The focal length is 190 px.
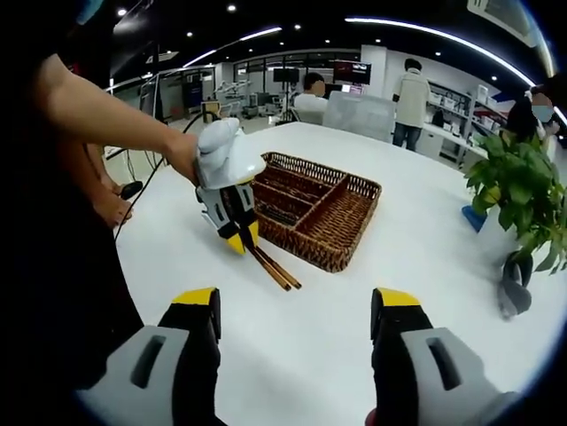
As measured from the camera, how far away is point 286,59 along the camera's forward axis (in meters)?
4.19

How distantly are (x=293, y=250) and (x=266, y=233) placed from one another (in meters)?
0.06

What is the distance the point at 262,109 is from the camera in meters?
4.63

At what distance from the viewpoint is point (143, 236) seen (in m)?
0.33

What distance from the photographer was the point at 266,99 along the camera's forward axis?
4.69m

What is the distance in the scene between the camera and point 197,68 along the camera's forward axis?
166.61 inches

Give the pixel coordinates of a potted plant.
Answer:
(518,191)

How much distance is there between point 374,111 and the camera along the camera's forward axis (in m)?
0.94

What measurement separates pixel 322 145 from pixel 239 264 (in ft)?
2.16

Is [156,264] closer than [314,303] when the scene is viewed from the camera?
No

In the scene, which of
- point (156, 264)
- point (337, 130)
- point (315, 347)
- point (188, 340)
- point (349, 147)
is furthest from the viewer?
point (337, 130)

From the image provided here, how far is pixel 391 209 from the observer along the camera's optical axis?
42.5cm

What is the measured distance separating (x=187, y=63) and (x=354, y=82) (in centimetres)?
534.7

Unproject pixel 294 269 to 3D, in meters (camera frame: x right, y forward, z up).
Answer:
(0.003, 0.294, -0.100)

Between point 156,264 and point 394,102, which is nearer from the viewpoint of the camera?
point 156,264

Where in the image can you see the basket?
(354, 232)

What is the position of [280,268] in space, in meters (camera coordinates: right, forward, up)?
(-0.020, 0.289, -0.097)

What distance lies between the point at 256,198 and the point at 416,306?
40.6cm

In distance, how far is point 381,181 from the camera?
54.2 cm
